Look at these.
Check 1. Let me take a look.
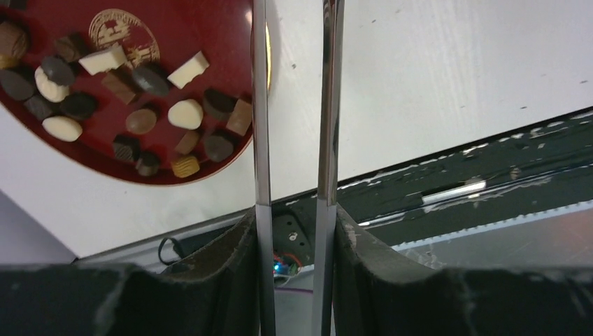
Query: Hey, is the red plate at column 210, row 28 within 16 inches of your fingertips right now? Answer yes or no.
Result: yes
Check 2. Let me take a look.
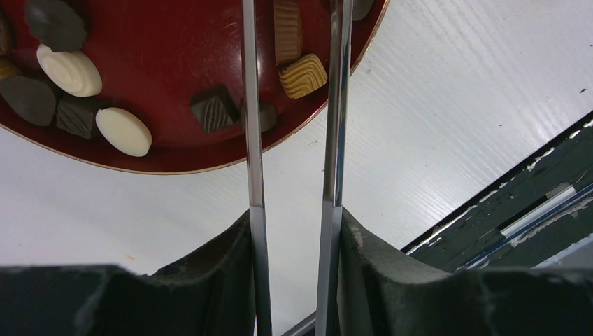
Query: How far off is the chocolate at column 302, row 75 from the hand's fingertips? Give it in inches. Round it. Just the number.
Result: 3
